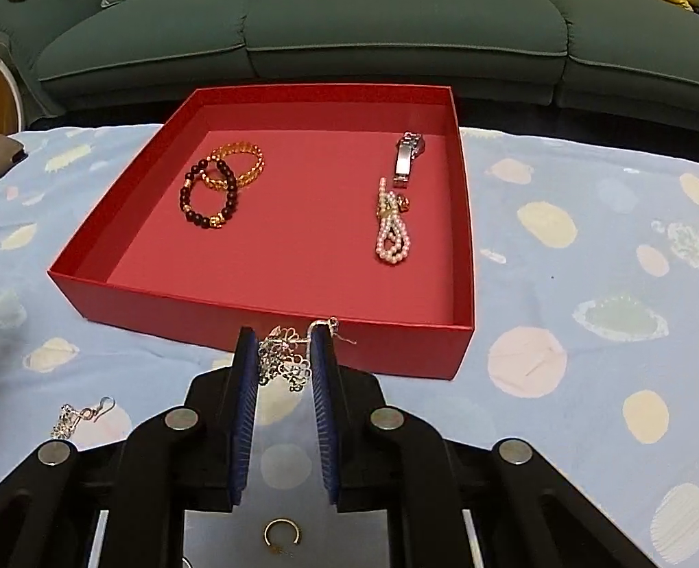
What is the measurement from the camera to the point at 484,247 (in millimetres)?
272

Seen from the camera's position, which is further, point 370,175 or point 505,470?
point 370,175

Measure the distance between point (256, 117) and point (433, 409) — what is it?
301 millimetres

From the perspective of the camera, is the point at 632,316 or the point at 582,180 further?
the point at 582,180

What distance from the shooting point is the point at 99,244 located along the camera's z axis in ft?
0.826

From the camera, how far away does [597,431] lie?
188 millimetres

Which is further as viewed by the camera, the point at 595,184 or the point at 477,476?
the point at 595,184

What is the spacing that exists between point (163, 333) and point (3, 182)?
36.7 centimetres

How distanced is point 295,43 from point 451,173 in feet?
2.110

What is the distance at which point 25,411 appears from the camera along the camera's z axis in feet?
0.656

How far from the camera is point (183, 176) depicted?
339 millimetres

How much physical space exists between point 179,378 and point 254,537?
0.329 feet

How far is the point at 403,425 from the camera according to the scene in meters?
0.080

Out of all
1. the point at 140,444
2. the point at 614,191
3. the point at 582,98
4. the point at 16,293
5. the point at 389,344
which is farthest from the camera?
the point at 582,98

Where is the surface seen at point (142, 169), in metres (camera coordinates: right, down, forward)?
(-0.158, -0.086, 0.288)

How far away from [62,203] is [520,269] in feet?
1.297

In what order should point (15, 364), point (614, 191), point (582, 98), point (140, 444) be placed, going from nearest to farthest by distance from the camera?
point (140, 444)
point (15, 364)
point (614, 191)
point (582, 98)

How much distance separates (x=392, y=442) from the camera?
0.076 meters

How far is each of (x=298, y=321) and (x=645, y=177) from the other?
33.7cm

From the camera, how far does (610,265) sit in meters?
0.254

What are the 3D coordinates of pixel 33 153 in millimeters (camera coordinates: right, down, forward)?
(-399, -157, 407)

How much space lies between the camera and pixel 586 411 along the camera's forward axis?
0.196 metres

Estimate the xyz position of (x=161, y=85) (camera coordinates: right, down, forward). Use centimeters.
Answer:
(-45.6, -48.7, 88.2)
